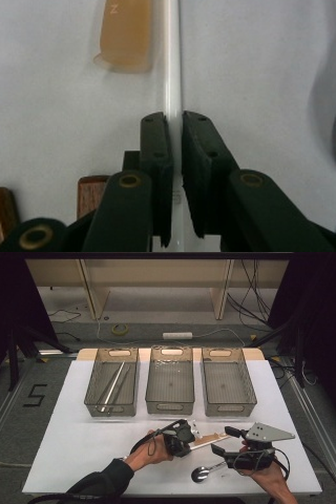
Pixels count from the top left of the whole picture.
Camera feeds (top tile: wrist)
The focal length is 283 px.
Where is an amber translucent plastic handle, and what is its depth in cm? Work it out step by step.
Location: (127, 18)
Endpoints: (103, 14), (152, 16)
Size in pixels = sqrt((152 - 103)^2 + (16 - 14)^2) = 49 px
Physical size ≈ 1.9 cm
Distance from the camera = focal length * physical size / size in pixels = 283 * 1.9 / 49 = 11.0 cm
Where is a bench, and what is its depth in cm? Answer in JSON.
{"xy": [5, 90], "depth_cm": 11.7}
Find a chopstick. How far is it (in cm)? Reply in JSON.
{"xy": [173, 57], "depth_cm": 11.4}
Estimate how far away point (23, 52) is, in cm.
11.9
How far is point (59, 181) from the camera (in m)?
0.111
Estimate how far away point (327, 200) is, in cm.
10.7
